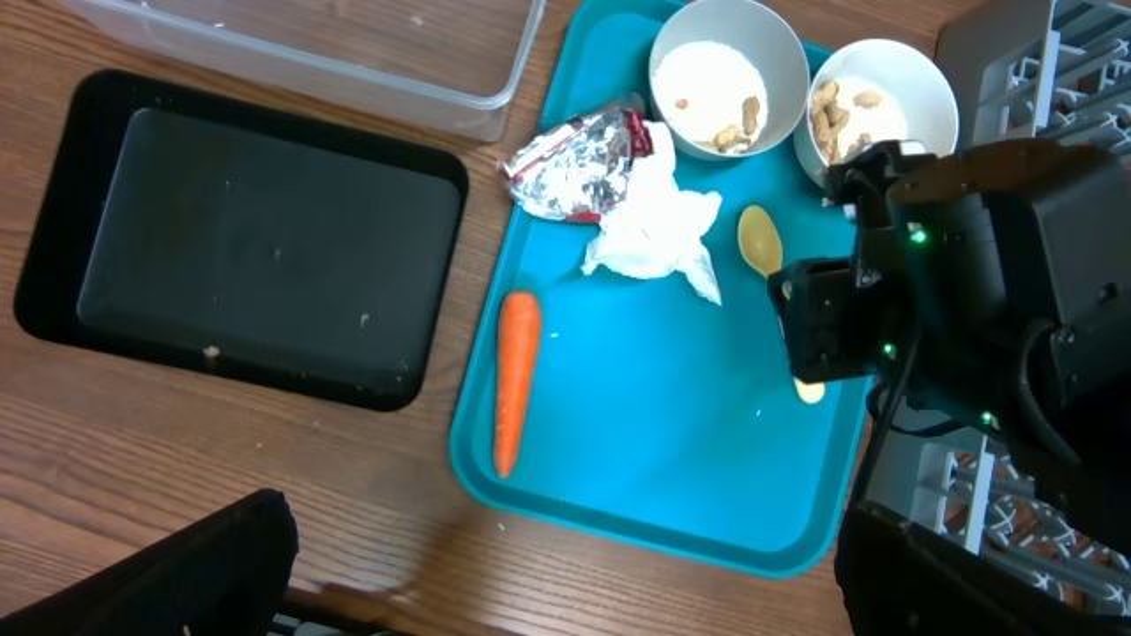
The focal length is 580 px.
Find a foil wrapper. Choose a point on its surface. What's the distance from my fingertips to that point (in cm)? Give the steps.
Where the fingertips would meet: pixel (561, 522), depth ≈ 9.5 cm
Foil wrapper: pixel (580, 159), depth ≈ 41.1 cm
Ahead = object depth - fingertip depth = 41.1 - 9.5 = 31.6 cm
Right of the fingertips ≈ 1.0 cm
Down from the fingertips ≈ -14.8 cm
Distance = sqrt(ahead^2 + right^2 + down^2) = sqrt(31.6^2 + 1.0^2 + (-14.8)^2) = 34.9 cm
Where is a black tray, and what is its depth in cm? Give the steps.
Position in the image: (248, 239)
Opposite edges: (44, 195), (442, 294)
Apparent size = sqrt((442 - 44)^2 + (294 - 195)^2) = 410 px
Real size ≈ 27.3 cm
Distance from the camera = focal length * real size / apparent size = 580 * 27.3 / 410 = 38.6 cm
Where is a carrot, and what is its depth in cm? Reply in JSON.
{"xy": [515, 377], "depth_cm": 41.2}
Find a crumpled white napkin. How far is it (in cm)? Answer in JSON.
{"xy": [658, 230], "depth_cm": 42.2}
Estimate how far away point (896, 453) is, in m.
0.407
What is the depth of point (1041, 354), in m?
0.199
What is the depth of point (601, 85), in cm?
45.0
